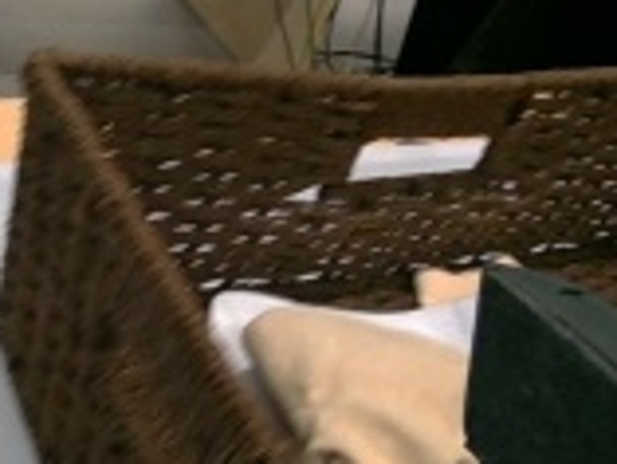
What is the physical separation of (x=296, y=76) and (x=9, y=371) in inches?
6.28

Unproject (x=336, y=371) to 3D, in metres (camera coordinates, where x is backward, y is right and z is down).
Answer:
(-0.295, 0.008, 0.048)

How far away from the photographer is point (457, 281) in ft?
1.44

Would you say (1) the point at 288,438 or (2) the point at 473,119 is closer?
(1) the point at 288,438

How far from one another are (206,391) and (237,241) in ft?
0.59

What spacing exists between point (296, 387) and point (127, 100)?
11.6cm

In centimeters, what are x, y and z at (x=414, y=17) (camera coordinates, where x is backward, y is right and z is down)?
(-186.0, 20.8, -44.0)

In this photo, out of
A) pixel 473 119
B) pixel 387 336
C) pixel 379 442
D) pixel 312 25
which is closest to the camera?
pixel 379 442

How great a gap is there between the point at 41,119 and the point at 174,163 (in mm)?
75

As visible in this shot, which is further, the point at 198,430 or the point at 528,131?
the point at 528,131

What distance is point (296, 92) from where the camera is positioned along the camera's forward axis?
1.108 ft

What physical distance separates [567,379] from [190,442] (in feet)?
0.40

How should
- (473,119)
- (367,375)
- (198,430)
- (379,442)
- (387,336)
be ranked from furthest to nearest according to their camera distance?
(473,119)
(387,336)
(367,375)
(379,442)
(198,430)

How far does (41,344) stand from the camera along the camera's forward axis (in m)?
0.28

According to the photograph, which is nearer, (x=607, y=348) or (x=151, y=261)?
(x=607, y=348)

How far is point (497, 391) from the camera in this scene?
100 millimetres

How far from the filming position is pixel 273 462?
0.17 metres

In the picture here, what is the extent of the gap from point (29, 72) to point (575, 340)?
0.713 ft

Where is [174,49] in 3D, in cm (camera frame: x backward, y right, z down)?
(-203.4, -32.1, -43.5)

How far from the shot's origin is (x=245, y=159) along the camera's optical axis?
34.5cm

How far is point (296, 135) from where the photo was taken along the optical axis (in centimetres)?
35.2

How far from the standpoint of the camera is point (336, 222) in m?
0.39

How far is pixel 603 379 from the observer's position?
0.275 feet
